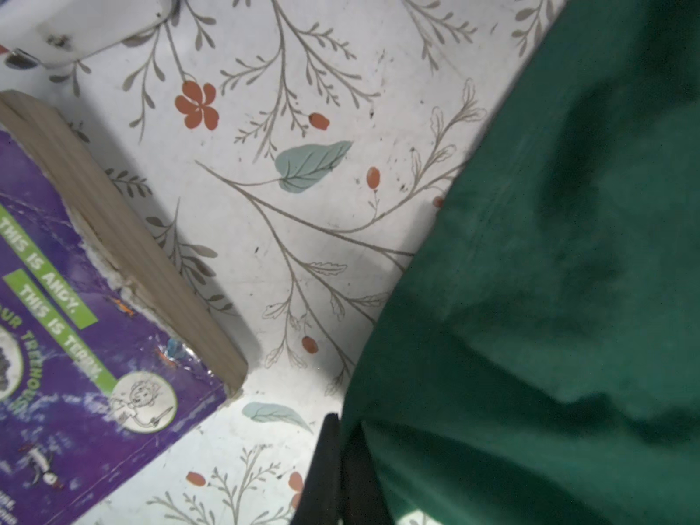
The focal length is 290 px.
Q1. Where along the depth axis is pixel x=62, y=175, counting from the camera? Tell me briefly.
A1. Maybe 9.7cm.

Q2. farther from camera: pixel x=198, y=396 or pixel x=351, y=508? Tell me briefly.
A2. Pixel x=198, y=396.

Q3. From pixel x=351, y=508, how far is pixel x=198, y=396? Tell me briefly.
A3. I'd say 7.3cm.

